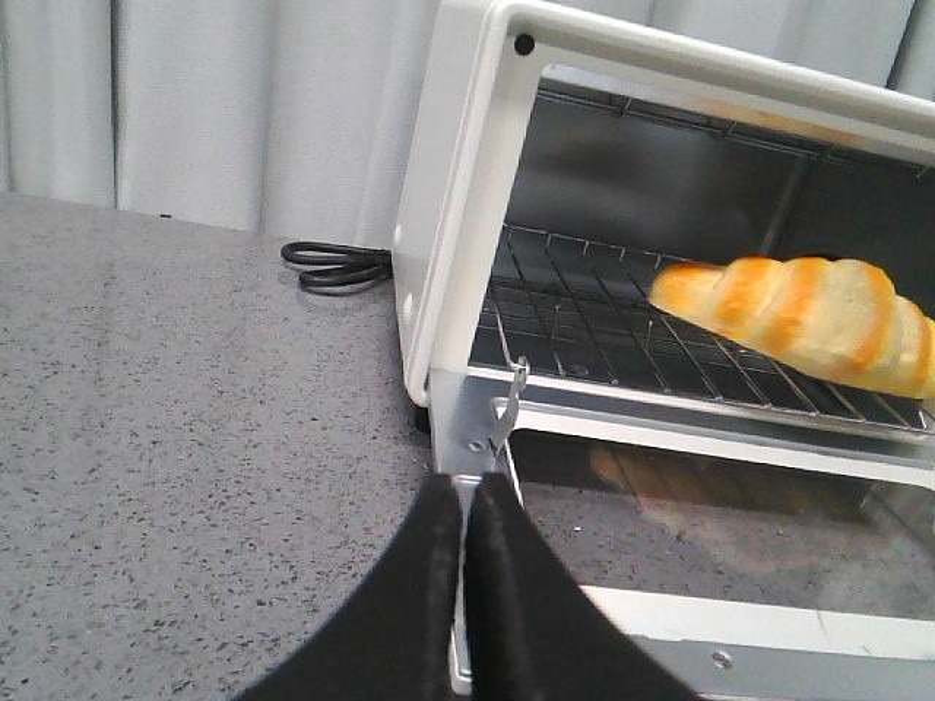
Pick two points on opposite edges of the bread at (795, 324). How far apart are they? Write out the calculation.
Physical size ~ 5.4 cm
Opposite edges: (788, 364), (809, 258)
Size in the image = sqrt((809 - 788)**2 + (364 - 258)**2) = 108 px
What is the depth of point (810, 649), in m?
0.230
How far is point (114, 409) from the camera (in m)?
0.327
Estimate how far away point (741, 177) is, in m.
0.496
